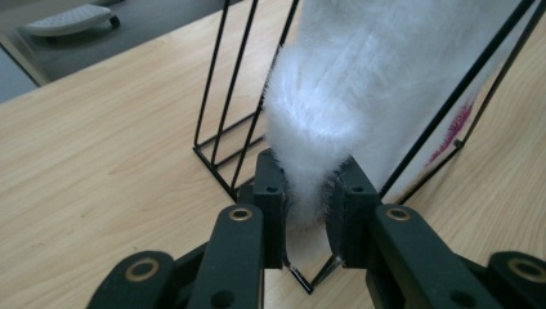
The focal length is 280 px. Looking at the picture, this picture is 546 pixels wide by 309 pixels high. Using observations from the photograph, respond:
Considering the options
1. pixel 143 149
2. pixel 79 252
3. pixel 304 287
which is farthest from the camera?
pixel 143 149

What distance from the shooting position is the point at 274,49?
356 mm

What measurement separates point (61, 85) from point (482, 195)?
452mm

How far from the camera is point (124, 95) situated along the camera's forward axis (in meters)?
0.316

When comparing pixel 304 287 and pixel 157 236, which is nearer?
pixel 304 287

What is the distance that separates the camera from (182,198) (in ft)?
0.767

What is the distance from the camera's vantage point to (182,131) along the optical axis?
27.9 cm

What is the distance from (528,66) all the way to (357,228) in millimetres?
384

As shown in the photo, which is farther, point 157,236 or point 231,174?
point 231,174

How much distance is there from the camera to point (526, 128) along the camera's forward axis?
263mm

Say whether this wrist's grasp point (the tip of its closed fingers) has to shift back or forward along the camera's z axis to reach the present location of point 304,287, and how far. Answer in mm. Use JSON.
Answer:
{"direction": "forward", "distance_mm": 75}

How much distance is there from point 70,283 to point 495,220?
31.6cm

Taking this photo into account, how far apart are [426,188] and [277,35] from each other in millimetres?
269

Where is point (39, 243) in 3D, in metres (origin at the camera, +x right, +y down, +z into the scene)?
(-0.182, 0.069, 0.216)

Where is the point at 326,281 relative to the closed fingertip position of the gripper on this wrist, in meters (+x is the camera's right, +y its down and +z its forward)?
(0.027, 0.079, 0.078)

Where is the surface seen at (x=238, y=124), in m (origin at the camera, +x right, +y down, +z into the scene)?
(-0.034, -0.030, 0.279)

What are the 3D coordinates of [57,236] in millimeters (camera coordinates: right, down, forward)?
(-171, 64, 219)

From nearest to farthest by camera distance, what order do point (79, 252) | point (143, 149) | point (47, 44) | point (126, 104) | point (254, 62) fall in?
1. point (79, 252)
2. point (143, 149)
3. point (126, 104)
4. point (254, 62)
5. point (47, 44)

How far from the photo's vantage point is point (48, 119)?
0.980ft

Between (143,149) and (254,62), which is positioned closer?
(143,149)

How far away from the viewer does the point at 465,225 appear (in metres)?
0.209

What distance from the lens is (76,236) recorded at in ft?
0.716

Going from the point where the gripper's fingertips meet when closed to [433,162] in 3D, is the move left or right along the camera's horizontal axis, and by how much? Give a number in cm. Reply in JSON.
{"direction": "right", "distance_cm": 13.0}

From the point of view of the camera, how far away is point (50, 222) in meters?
0.226

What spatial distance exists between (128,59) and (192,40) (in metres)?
0.087

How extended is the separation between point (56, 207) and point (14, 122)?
0.138 m

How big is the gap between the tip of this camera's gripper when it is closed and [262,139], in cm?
15.7
